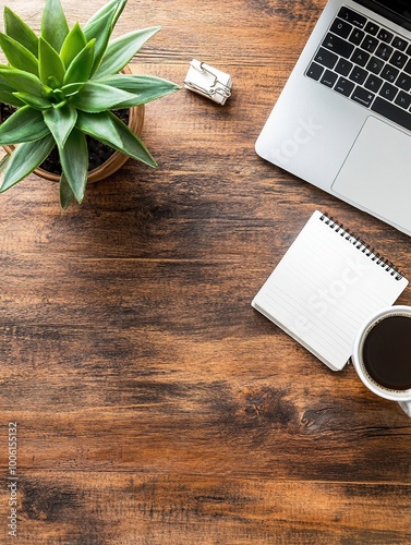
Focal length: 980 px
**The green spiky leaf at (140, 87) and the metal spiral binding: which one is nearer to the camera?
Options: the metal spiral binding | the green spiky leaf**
the green spiky leaf

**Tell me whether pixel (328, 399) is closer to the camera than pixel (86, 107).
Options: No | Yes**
No

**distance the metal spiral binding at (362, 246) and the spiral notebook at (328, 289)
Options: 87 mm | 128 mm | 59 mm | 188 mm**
59 mm

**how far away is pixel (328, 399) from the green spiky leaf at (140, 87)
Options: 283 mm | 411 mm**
411 mm

